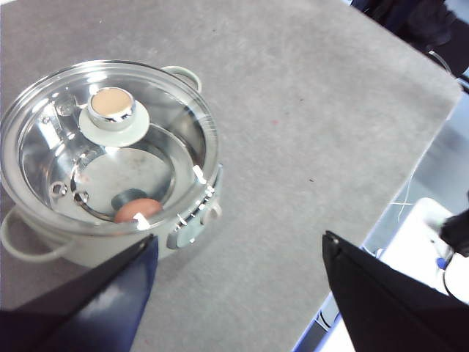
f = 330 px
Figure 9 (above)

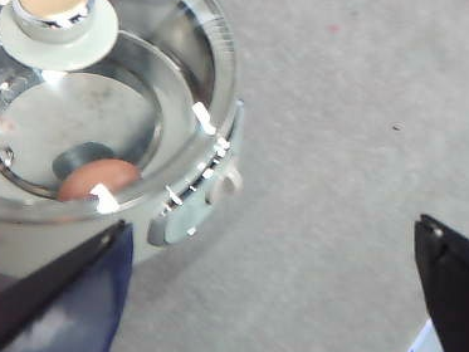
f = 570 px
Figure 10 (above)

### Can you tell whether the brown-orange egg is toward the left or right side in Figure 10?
left

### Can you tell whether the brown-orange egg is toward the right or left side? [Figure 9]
left

